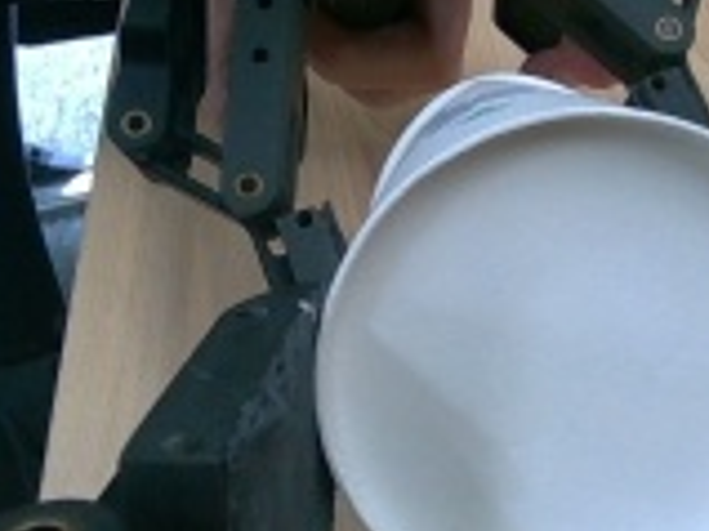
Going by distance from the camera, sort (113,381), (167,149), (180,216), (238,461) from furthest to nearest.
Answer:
(180,216) > (113,381) > (167,149) > (238,461)

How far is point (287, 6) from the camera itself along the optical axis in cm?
17.9

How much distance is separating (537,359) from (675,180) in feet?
0.069

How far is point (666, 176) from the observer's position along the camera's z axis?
0.286 ft

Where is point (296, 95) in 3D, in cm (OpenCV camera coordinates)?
(-1.0, -3.0, 17.8)

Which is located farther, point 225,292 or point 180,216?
point 180,216

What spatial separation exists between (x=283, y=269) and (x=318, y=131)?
157mm

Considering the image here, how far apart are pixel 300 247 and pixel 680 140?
0.293 feet

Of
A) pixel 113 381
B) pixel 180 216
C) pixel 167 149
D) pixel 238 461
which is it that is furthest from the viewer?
pixel 180 216

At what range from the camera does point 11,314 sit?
0.537m

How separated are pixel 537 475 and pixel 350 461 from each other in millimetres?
18

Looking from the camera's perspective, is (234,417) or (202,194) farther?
(202,194)

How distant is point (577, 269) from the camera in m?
0.089

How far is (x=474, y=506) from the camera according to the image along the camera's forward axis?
90mm

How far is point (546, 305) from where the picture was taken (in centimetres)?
9.0

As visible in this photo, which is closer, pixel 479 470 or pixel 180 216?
pixel 479 470

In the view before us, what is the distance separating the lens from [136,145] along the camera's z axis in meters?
0.174

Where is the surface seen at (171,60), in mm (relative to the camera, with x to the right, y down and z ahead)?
(-31, -36, 178)

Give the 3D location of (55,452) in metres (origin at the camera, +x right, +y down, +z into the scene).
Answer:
(-0.074, 0.047, 0.255)

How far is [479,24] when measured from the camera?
34.4cm

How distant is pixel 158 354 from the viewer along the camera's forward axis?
27.0cm

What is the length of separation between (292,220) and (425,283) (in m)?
0.079

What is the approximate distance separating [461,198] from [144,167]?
100 millimetres
